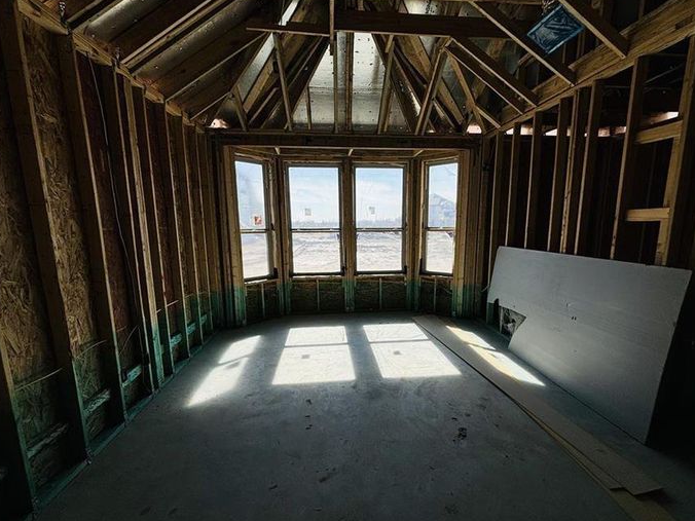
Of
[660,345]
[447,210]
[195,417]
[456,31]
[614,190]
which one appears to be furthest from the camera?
[447,210]

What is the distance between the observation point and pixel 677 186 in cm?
257

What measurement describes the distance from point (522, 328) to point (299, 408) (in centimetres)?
300

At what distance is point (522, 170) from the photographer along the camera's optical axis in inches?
214

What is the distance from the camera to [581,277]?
3.40 m

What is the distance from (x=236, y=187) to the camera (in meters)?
5.92

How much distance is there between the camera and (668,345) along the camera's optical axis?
243cm

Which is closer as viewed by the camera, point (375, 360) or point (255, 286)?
point (375, 360)

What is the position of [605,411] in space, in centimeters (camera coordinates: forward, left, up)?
(288, -236, -138)

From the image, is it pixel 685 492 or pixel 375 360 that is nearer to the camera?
pixel 685 492

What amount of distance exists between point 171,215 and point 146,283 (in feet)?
3.66

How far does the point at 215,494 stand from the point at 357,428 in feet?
3.90

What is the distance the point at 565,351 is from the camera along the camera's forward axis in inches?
136

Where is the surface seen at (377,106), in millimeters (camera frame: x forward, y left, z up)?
(6129, -562, 2723)

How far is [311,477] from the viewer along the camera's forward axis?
2.32 meters

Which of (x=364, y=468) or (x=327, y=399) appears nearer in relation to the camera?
(x=364, y=468)

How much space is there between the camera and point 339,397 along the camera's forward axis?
3.43 metres

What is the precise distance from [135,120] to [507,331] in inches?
215

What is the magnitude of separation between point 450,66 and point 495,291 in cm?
359

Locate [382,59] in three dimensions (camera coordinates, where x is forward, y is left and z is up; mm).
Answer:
(5230, -554, 3018)

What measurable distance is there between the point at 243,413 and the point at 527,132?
18.6 feet

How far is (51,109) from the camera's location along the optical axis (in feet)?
8.70

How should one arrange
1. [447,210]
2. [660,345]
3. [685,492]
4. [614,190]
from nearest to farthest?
[685,492] < [660,345] < [614,190] < [447,210]
